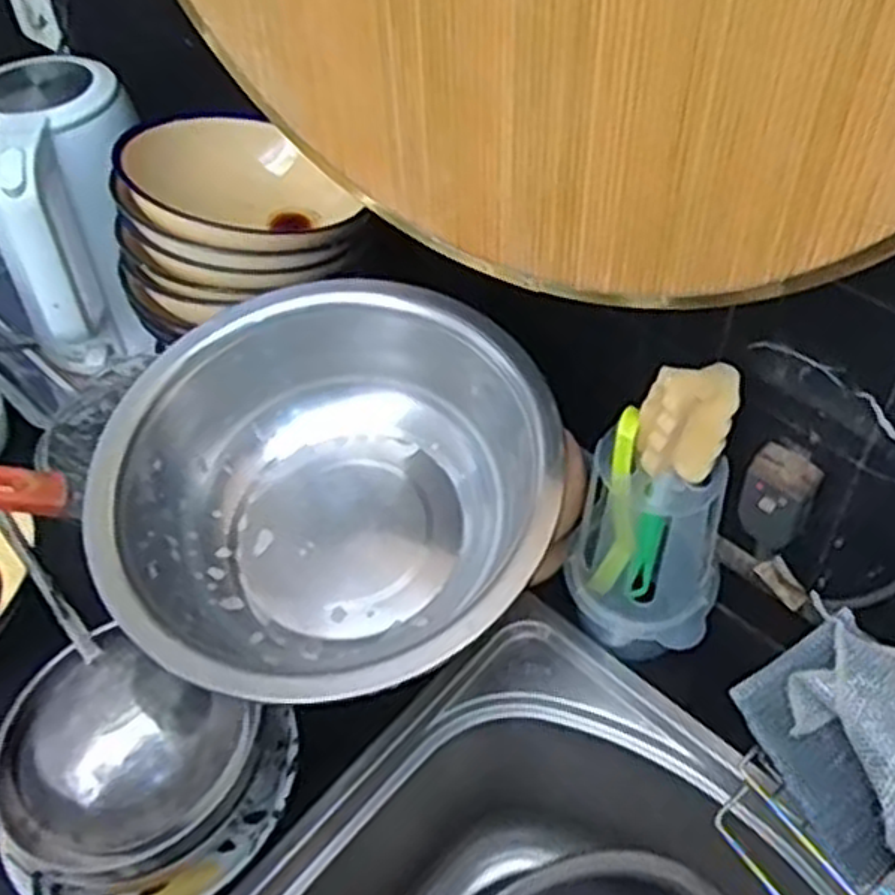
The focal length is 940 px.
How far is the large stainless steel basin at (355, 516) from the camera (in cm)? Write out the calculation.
Endpoints: (84, 492), (565, 492)
Physical span: about 31.5 cm
Span in the image = 565 - 84 = 481 px
Depth = focal length * physical span / span in the image = 940 * 31.5 / 481 = 61.6 cm
